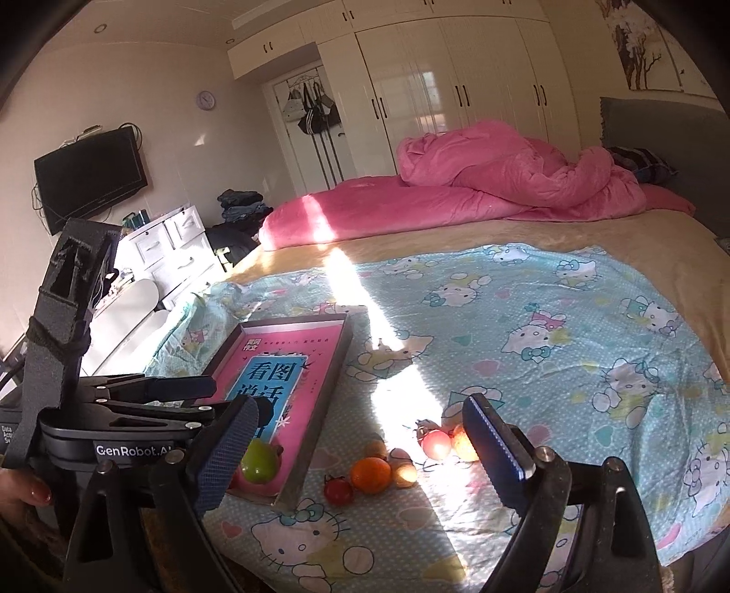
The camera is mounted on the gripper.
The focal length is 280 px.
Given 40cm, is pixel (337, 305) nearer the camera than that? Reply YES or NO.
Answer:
NO
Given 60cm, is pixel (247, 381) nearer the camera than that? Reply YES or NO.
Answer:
YES
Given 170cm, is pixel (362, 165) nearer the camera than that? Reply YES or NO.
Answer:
NO
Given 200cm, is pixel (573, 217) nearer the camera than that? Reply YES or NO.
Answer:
YES
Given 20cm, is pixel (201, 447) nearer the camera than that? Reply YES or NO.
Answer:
YES
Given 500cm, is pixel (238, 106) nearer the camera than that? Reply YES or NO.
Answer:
YES
